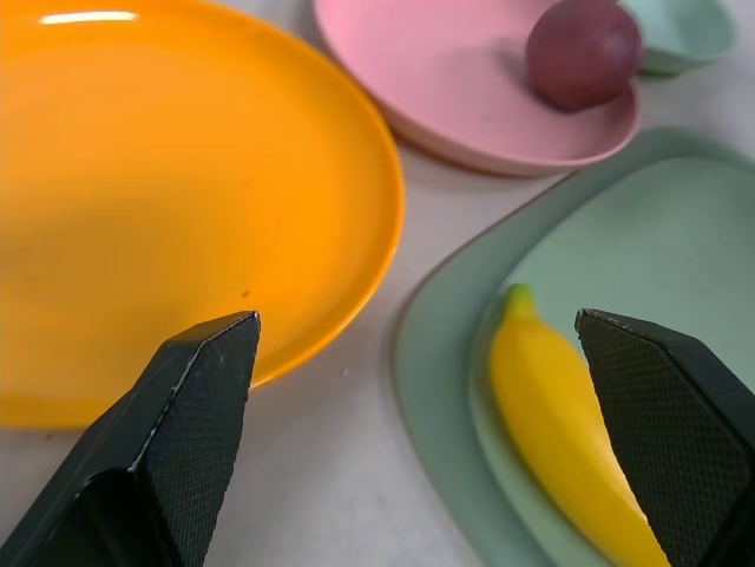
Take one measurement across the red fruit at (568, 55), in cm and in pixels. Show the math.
True size ~ 6.2 cm
Endpoints: (526, 55), (641, 55)
Size in the image = 641 - 526 = 115 px
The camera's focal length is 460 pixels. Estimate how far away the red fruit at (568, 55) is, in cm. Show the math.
Depth = focal length * true size / size in the image = 460 * 6.2 / 115 = 24.8 cm
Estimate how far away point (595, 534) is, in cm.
13.6
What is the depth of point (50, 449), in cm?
12.7
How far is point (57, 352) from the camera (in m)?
0.134
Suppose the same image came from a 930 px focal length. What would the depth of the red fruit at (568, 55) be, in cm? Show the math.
Depth = focal length * true size / size in the image = 930 * 6.2 / 115 = 50.1 cm
